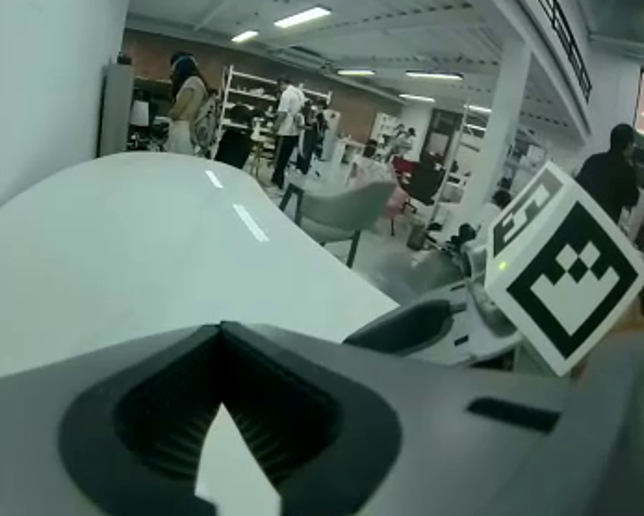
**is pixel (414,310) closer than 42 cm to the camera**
yes

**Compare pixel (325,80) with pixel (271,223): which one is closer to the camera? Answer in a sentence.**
That would be pixel (271,223).

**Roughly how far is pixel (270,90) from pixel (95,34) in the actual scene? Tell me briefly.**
Somewhere around 411.3 cm.

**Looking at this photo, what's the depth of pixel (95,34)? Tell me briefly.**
About 54.6 cm from the camera.

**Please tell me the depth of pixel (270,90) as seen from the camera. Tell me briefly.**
Estimated at 412.8 cm.

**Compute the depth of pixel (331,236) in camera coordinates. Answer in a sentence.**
It's roughly 139.9 cm from the lens.

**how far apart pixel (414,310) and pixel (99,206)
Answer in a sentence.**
It comes to 44.9 cm.

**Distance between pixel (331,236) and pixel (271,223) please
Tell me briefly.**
About 87.2 cm, straight-line.

